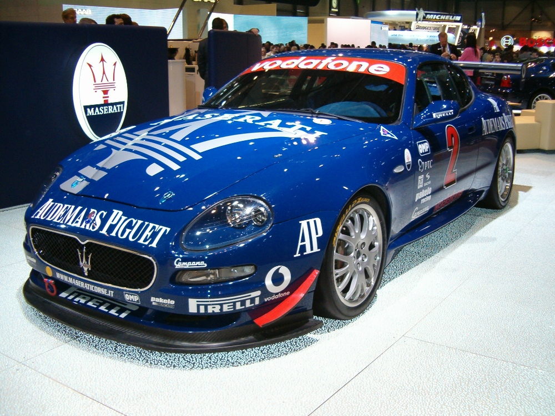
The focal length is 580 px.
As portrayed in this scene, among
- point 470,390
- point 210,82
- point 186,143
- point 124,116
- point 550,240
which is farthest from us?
point 210,82

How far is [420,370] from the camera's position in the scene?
2328mm

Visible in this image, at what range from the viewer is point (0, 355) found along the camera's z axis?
2395 mm

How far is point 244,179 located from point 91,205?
63 centimetres

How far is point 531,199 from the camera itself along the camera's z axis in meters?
5.16

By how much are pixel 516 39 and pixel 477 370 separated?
44.8m

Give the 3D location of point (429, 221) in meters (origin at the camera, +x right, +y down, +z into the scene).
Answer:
(0.92, 0.08, 3.50)

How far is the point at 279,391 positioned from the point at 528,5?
49051 mm

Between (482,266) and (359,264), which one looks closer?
(359,264)

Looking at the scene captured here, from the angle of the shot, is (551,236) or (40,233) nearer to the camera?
(40,233)

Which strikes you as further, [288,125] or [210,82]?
[210,82]

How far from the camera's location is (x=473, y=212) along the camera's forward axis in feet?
15.5

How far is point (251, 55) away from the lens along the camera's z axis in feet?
26.2

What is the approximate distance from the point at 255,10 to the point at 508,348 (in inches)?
838

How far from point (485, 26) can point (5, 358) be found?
158 ft

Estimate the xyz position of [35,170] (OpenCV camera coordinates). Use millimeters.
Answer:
(-1957, -308, 4688)

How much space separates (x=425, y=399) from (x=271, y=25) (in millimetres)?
19540

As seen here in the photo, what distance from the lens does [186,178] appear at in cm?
236

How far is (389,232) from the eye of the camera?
293 cm

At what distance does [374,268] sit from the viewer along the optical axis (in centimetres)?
283

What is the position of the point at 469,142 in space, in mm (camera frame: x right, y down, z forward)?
(1253, -430, 3781)

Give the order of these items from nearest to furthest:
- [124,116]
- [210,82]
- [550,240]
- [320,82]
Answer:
1. [320,82]
2. [550,240]
3. [124,116]
4. [210,82]

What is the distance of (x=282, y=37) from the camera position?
20.6 metres
